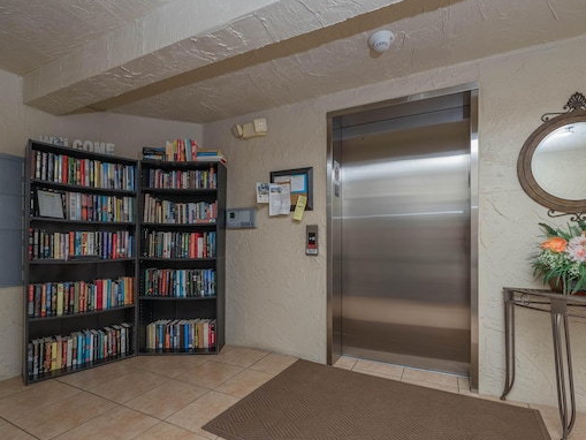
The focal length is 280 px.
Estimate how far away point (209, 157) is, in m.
2.656
